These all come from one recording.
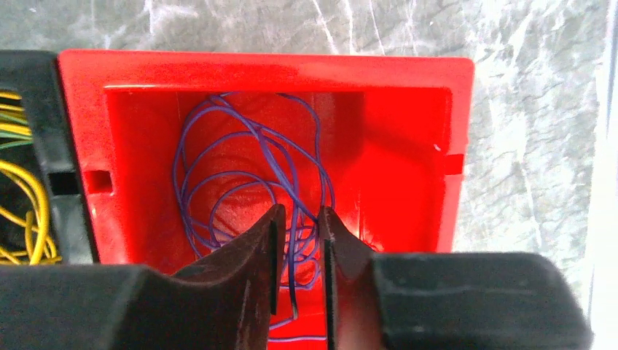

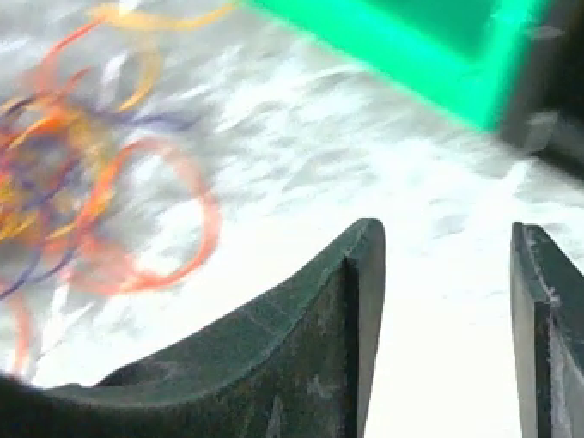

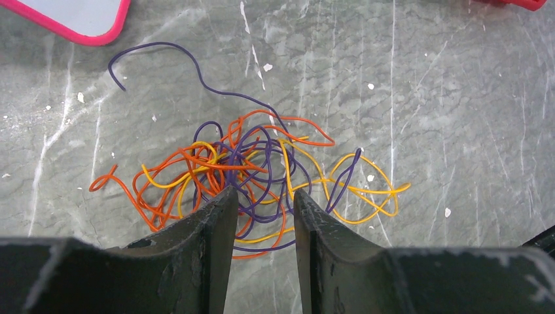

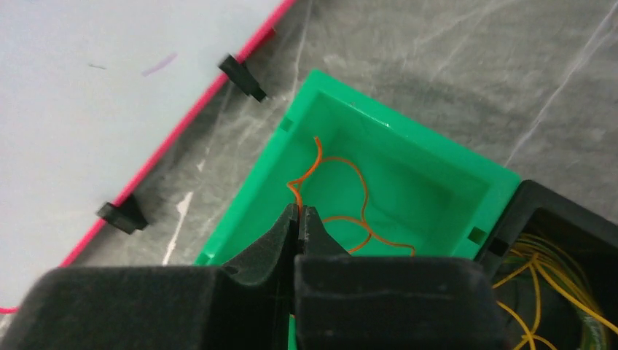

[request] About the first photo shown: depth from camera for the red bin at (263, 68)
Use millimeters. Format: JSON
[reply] {"answer_mm": 88}
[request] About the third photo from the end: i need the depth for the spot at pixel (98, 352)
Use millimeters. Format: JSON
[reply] {"answer_mm": 382}
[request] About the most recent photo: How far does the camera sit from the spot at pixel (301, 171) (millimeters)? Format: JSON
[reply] {"answer_mm": 221}
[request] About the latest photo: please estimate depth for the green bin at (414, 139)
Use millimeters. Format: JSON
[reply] {"answer_mm": 160}
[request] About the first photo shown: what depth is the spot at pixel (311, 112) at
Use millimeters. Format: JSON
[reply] {"answer_mm": 170}
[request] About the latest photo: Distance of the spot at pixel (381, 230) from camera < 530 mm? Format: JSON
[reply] {"answer": true}
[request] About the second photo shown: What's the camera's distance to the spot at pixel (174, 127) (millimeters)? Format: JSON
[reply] {"answer_mm": 348}
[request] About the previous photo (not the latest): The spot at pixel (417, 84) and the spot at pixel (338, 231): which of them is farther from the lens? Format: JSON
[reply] {"answer": "spot at pixel (417, 84)"}
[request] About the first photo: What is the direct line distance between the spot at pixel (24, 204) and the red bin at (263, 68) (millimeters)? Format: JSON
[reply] {"answer_mm": 154}
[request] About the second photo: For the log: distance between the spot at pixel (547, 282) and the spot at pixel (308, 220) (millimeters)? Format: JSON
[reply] {"answer_mm": 229}
